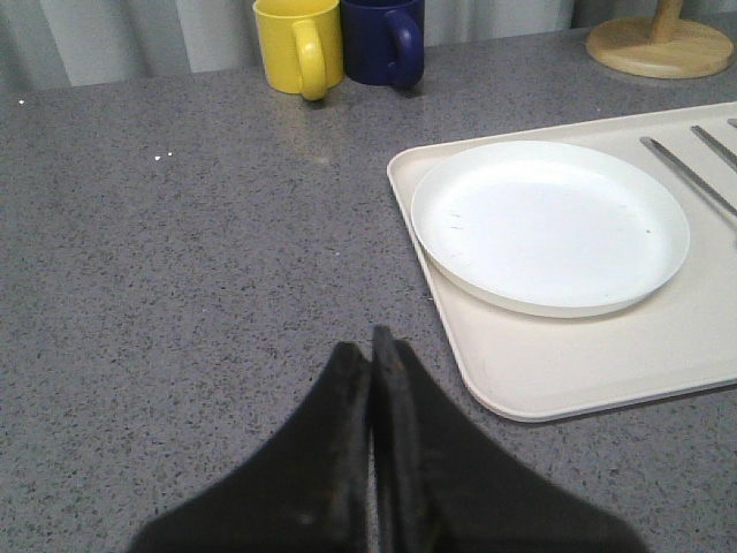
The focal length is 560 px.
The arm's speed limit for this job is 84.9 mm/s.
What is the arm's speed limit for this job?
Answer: The arm's speed limit is 84.9 mm/s.
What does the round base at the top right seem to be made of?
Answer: It seems to be made of wood.
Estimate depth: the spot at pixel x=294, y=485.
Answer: Close to 68 mm.
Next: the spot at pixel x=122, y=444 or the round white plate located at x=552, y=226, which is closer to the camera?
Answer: Should be the spot at pixel x=122, y=444.
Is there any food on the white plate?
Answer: No, the plate is empty.
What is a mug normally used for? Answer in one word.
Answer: Drinking
